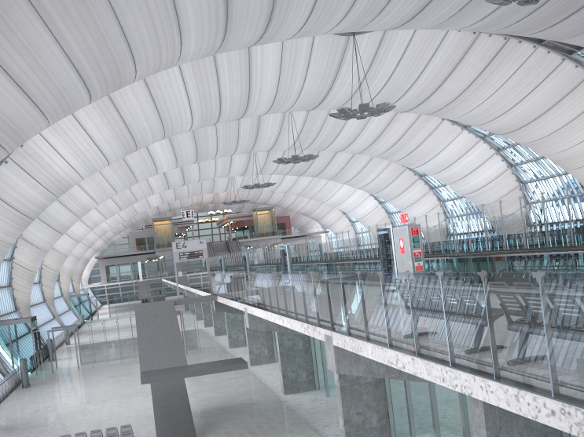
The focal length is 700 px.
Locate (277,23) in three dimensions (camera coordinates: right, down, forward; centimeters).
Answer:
(-65, -842, 3061)

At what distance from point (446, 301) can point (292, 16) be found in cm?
2471

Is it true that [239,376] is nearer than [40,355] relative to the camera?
Yes

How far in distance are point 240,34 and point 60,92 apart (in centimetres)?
807

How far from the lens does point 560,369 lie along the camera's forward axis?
5560 millimetres

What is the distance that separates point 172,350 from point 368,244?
30.1 feet

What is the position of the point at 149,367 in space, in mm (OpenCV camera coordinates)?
(-5062, 5315, 24584)

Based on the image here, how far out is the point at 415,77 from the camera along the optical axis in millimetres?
47684

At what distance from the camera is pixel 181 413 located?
87.9 ft

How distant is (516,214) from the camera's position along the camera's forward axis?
696 inches

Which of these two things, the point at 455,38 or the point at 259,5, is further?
the point at 455,38

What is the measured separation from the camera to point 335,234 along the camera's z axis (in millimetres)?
33707

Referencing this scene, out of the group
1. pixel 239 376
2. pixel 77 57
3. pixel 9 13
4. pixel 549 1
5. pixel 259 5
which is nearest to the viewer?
pixel 9 13

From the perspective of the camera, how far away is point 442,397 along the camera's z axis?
18.6m

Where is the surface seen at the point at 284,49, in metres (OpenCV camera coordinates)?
(-0.43, -10.28, 42.81)

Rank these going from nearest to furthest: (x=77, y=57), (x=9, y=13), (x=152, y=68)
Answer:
(x=9, y=13), (x=77, y=57), (x=152, y=68)

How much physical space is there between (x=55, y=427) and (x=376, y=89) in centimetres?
3066

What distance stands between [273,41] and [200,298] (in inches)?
506

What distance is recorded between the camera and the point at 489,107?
2016 inches

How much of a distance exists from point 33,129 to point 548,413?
87.6ft

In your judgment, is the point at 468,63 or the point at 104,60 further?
the point at 468,63

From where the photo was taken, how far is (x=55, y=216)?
60.7 m

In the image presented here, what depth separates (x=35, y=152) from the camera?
41.1 meters
